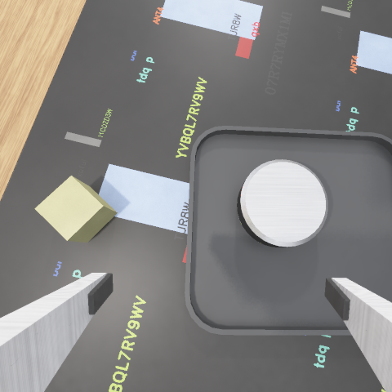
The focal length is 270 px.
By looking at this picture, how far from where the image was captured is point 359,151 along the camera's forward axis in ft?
0.952

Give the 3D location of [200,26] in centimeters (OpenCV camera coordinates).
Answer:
(0.6, -21.1, 33.2)

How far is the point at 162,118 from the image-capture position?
30.7cm

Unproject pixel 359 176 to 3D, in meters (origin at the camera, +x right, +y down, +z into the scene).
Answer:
(0.183, -0.022, 0.284)

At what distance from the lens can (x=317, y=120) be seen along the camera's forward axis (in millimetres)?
303

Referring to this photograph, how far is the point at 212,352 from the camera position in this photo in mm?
254

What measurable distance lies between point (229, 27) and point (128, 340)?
37.0 centimetres

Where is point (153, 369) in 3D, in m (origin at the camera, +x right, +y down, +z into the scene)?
(-0.039, 0.161, 0.253)

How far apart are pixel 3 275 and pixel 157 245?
0.149 m

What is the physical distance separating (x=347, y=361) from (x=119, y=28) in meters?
0.443

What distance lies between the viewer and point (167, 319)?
0.261m

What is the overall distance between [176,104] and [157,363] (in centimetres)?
26.7

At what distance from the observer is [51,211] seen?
0.801 ft

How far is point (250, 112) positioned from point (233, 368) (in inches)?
10.56

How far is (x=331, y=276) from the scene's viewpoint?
262 mm

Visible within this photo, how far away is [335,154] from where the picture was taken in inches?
11.42

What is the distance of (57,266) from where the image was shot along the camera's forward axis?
27.5 centimetres
